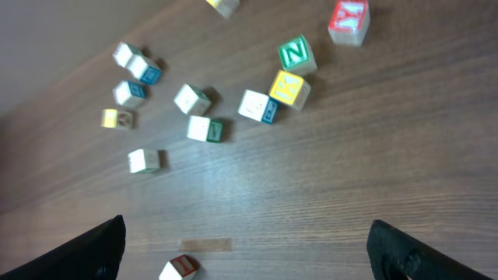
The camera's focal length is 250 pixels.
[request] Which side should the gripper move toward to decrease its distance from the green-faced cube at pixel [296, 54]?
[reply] right
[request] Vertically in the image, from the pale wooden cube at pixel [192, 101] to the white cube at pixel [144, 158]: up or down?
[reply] down
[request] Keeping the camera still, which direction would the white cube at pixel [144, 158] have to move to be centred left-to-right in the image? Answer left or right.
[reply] right
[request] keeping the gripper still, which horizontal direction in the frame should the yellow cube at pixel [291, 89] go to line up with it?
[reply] left
